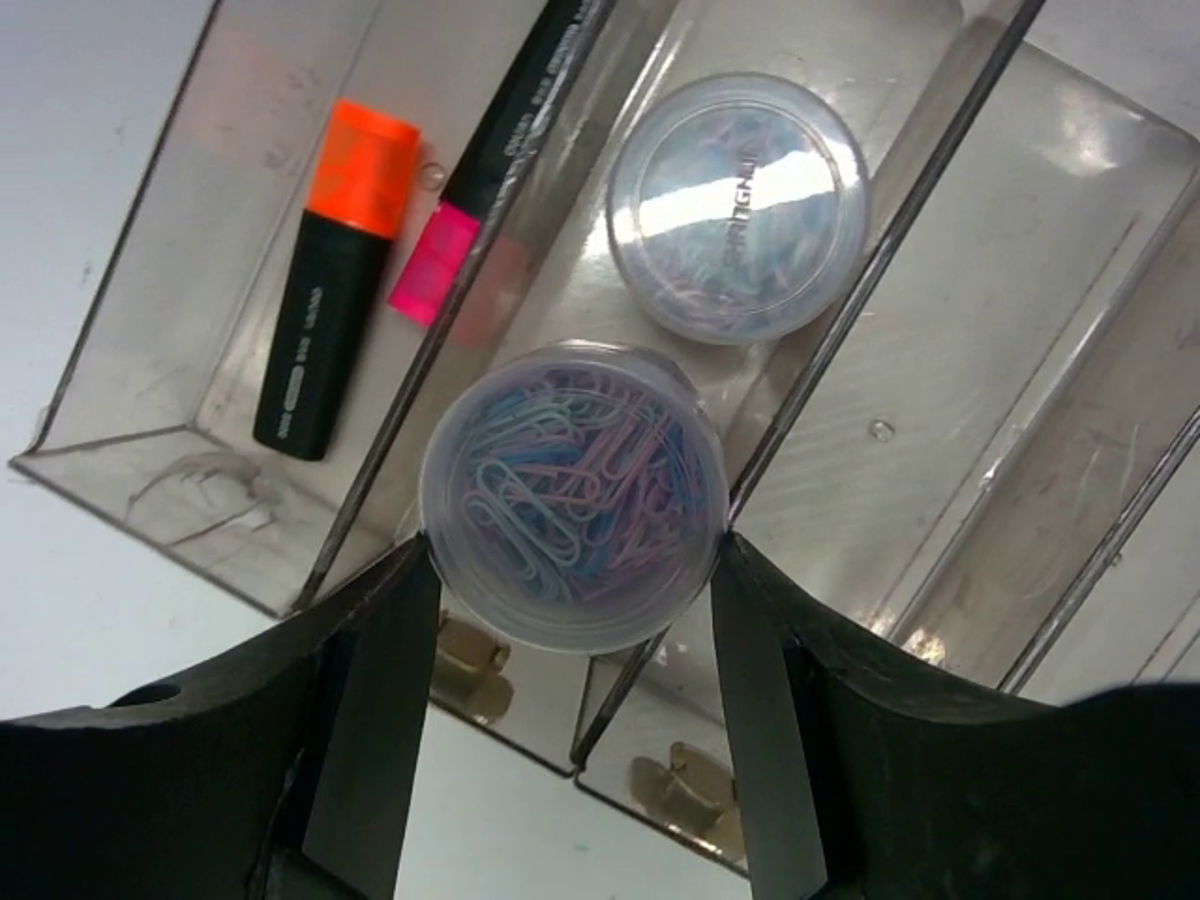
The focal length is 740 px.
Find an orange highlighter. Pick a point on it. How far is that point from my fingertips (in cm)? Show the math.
Where the fingertips would meet: pixel (577, 551), depth ~ 14.9 cm
Orange highlighter: pixel (372, 149), depth ~ 20.7 cm
Ahead = object depth - fingertip depth = 20.7 - 14.9 = 5.8 cm
Right of the fingertips ~ -6.0 cm
Down from the fingertips ~ -10.5 cm
Total distance = sqrt(ahead**2 + right**2 + down**2) = sqrt(5.8**2 + (-6.0)**2 + (-10.5)**2) = 13.4 cm
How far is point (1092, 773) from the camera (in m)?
0.037
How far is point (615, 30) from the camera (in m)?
0.206
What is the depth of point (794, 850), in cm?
8.3
